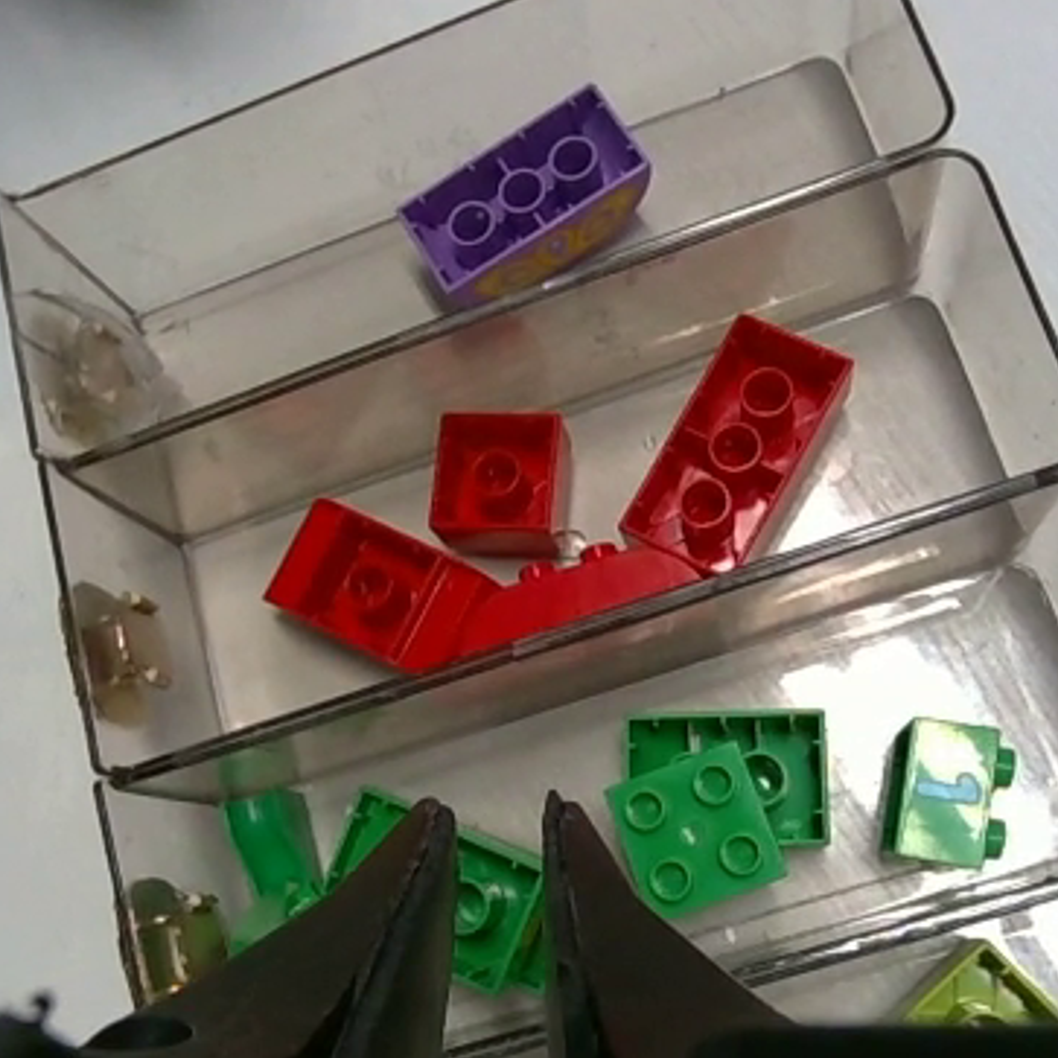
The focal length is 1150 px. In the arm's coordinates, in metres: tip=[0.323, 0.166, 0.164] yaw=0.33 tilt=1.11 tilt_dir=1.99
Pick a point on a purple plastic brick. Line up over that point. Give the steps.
Purple plastic brick: pixel (555, 190)
Spot straight below the gripper: (623, 890)
Error right in the image ~ -0.015 m
Error up in the image ~ 0.188 m
Image right, in the arm's axes = (cos(yaw), sin(yaw)) = (cos(0.33), sin(0.33)) = (0.946, 0.324)
Image up, in the arm's axes = (-sin(yaw), cos(yaw)) = (-0.324, 0.946)
Move = error right * image right + error up * image up = -0.015 * (0.946, 0.324) + 0.188 * (-0.324, 0.946) = (-0.075, 0.173) m
Goal = tip + move = (0.323, 0.166) + (-0.075, 0.173) = (0.248, 0.339) m
Distance to move = sqrt((-0.075)**2 + 0.173**2) = 0.189 m
Lined up before moving (within 0.02 m)? 0.189 >= 0.02, so no
